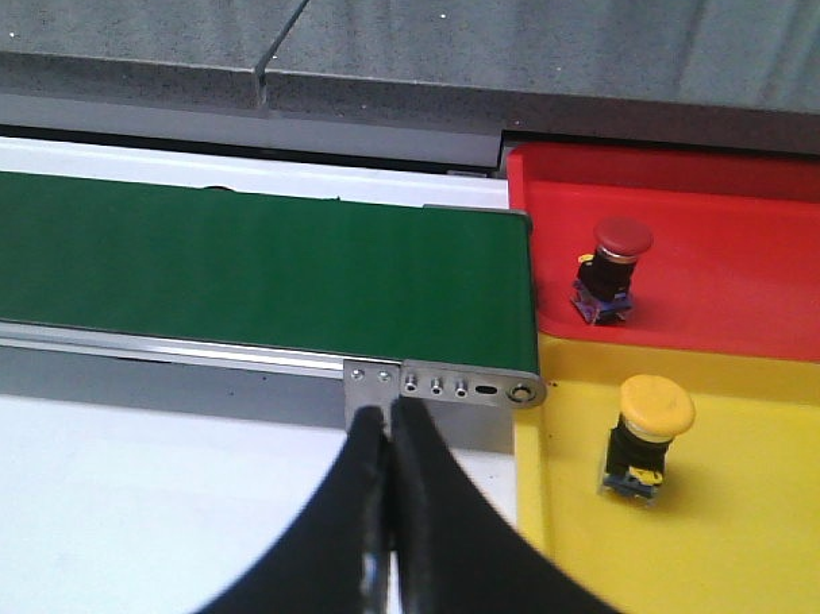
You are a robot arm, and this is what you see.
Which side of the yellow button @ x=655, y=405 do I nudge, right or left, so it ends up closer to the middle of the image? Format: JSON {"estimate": "right"}
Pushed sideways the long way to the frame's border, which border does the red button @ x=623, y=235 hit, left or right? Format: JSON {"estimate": "left"}
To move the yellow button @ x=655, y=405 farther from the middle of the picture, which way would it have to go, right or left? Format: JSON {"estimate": "right"}
